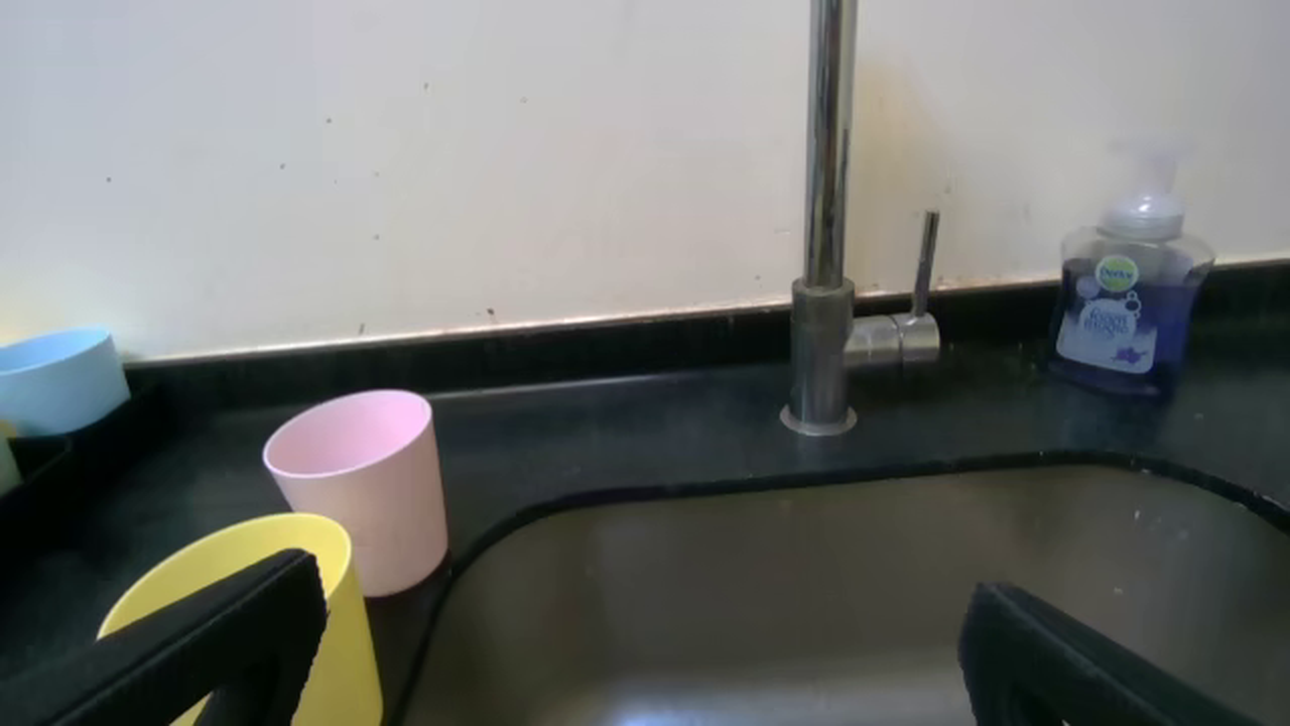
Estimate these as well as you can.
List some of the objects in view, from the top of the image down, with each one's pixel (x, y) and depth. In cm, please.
1. soap dispenser bottle: [1131, 281]; 40.9 cm
2. metal faucet: [827, 341]; 39.4 cm
3. light blue cup: [63, 382]; 44.0 cm
4. pink cup: [359, 428]; 34.3 cm
5. black tray: [65, 474]; 41.4 cm
6. metal sink: [845, 603]; 31.9 cm
7. yellow cup: [341, 688]; 22.5 cm

